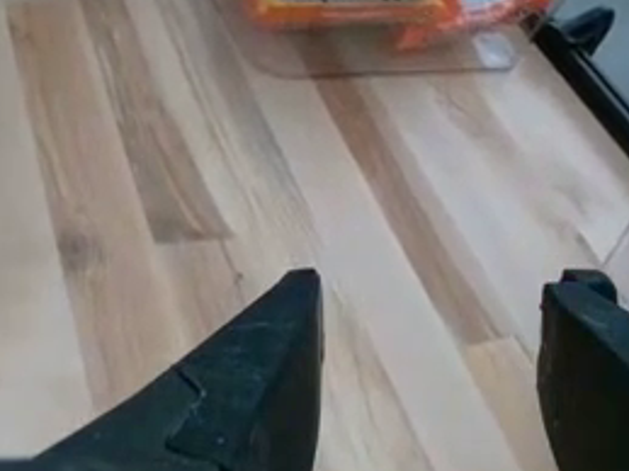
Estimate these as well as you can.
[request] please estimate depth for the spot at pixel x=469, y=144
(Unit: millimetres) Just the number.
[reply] 503
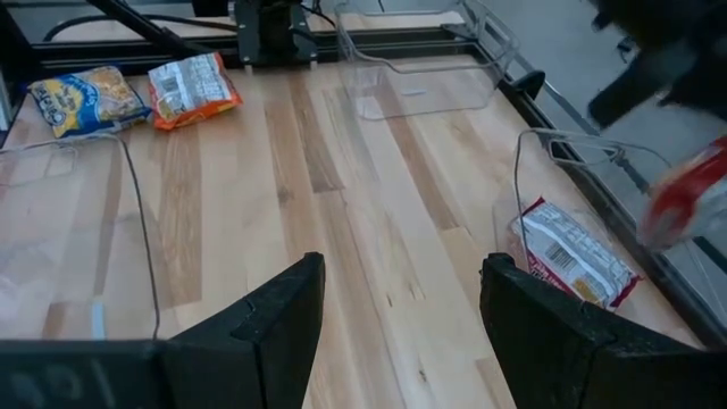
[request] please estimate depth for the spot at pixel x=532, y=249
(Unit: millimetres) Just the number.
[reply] 371
